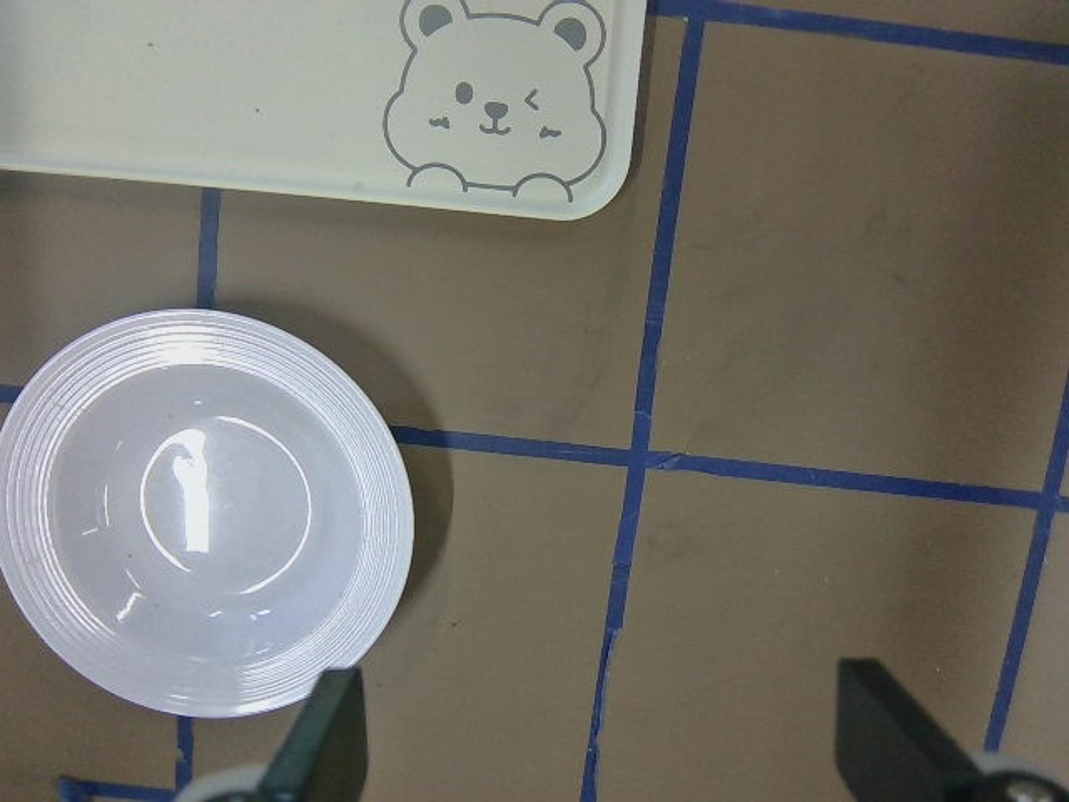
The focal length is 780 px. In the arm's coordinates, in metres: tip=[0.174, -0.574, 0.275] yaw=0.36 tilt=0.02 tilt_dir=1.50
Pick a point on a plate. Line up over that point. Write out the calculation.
Plate: pixel (206, 500)
Where the gripper would land: (557, 457)
Offset right in the image ≈ -0.196 m
Offset up in the image ≈ -0.018 m
Image right, in the arm's axes = (cos(yaw), sin(yaw)) = (cos(0.36), sin(0.36)) = (0.936, 0.352)
Image up, in the arm's axes = (-sin(yaw), cos(yaw)) = (-0.352, 0.936)
Move = offset right * image right + offset up * image up = -0.196 * (0.936, 0.352) + (-0.018) * (-0.352, 0.936) = (-0.177, -0.086) m
Goal = tip + move = (0.174, -0.574) + (-0.177, -0.086) = (-0.003, -0.660) m
Distance to move = sqrt((-0.177)^2 + (-0.086)^2) = 0.197 m
Lined up to begin with (within 0.02 m)? 0.197 >= 0.02, so no
